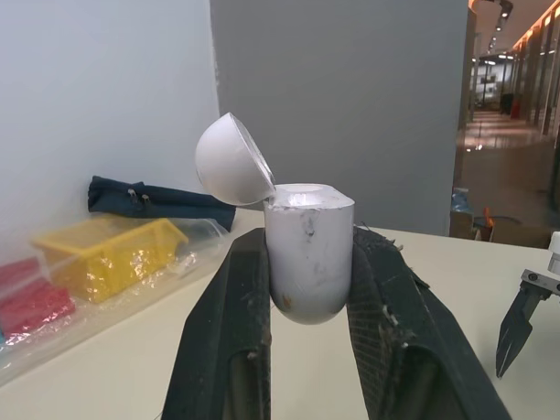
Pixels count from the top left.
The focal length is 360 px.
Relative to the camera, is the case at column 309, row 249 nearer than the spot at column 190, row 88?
yes

